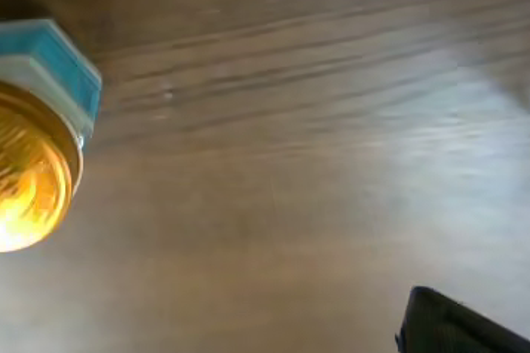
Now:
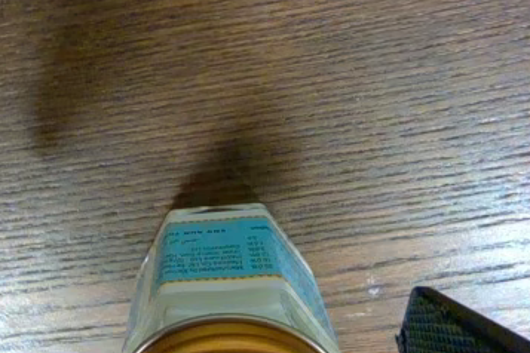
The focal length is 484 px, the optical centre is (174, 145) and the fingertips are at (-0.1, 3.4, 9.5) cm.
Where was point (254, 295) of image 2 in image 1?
[8, 66]
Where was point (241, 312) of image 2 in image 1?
out of view
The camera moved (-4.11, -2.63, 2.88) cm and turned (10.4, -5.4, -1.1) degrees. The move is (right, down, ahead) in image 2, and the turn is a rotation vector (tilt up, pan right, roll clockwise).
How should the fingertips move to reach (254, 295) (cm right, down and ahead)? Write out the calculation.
Same point in image 1: (8, 66)
Lens distortion: small
Without the rotation = (8, 66) rotated by (-10.4, 5.4, 1.1) degrees = (60, 153)
Parallax in x = 60 - 254 = -194 px
Pixels from centre = 60 - 174 = -114 px
Depth = (focal length * move right - pixels from centre * move ahead) / parallax = (484 * (-4.11) - (-114) * 2.88) / (-194) = (-1989.24 - (-328.32)) / (-194) = -1660.92 / (-194) = 8.6 cm
Right of the camera = (x - centre x) * depth / focal length = (254 - 174) * 8.6 / 484 = 1.4 cm
Down from the camera = (y - centre y) * depth / focal length = (295 - 145) * 8.6 / 484 = 2.7 cm
Offset = (right, down, depth) - fingertips = (1.4, 2.7, 8.6) - (-0.1, 3.4, 9.5) = (1.5, -0.7, -0.9) cm
Would the fingertips close on that exact spot? maybe
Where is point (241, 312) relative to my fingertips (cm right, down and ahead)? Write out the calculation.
Same point in image 1: out of view, so can't triangulate
Estimated depth ≈ 8.3 cm
Right of the camera = (x - centre x) * depth / focal length = (241 - 174) * 8.3 / 484 = 1.1 cm
Down from the camera = (y - centre y) * depth / focal length = (312 - 145) * 8.3 / 484 = 2.9 cm
Offset = (right, down, depth) - fingertips = (1.1, 2.9, 8.3) - (-0.1, 3.4, 9.5) = (1.2, -0.5, -1.2) cm
Would the fingertips close on that exact spot? maybe
